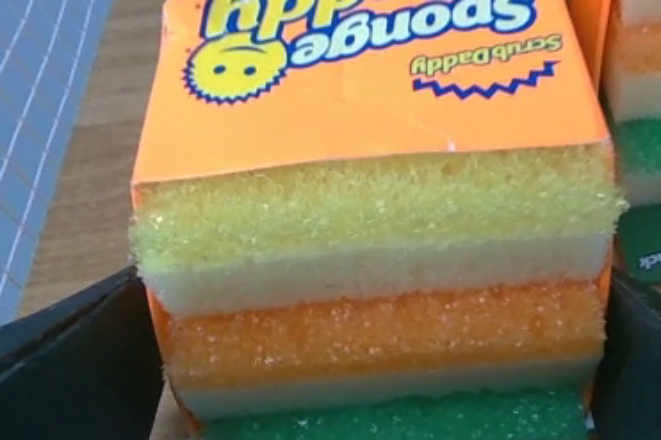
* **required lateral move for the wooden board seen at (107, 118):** Left
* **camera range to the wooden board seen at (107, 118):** 20 centimetres
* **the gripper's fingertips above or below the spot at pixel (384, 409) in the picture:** Above
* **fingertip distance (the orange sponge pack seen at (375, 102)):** 5 centimetres
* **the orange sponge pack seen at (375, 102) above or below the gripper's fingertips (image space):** Above
